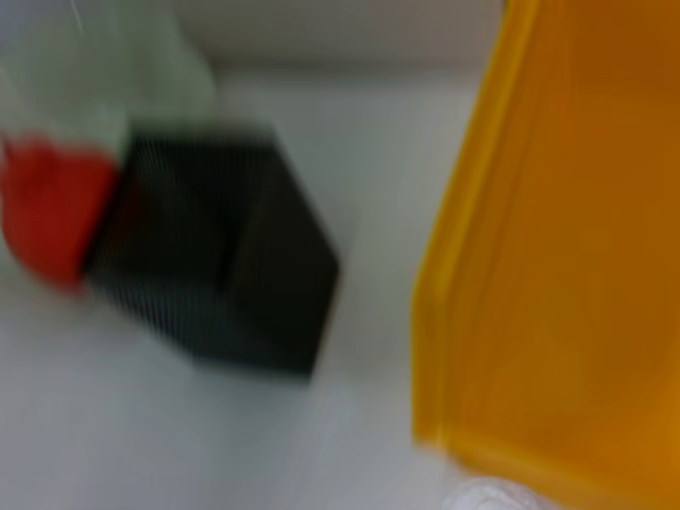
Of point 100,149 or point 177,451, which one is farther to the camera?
point 100,149

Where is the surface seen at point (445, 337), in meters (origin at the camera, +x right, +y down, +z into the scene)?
(0.034, 0.028, 0.219)

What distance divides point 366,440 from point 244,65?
0.270 meters

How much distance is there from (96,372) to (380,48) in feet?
0.860

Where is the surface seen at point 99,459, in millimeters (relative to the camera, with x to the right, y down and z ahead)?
(-136, 111, 356)

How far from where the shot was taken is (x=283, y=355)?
0.310 metres

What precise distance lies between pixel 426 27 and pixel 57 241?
244 mm

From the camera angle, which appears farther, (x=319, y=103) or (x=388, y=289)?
(x=319, y=103)

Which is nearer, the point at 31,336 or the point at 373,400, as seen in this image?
the point at 373,400

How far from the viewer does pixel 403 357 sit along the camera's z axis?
337 mm

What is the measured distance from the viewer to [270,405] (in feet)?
1.130

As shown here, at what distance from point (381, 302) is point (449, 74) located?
15.5cm

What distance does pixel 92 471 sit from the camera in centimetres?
35.4

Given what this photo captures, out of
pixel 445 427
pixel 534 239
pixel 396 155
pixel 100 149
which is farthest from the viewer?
pixel 100 149

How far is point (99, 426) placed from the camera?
0.366m

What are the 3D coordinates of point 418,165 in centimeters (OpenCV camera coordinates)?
(4.3, -5.6, 39.2)

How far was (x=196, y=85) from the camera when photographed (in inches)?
16.51

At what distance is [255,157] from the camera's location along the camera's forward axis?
0.291 meters

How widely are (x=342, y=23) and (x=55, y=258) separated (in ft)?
0.714

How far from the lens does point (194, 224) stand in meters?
0.338

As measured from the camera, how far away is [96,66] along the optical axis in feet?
1.459

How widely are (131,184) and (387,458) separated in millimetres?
178

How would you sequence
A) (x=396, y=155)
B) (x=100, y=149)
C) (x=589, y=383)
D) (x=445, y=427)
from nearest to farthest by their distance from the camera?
(x=445, y=427)
(x=589, y=383)
(x=396, y=155)
(x=100, y=149)
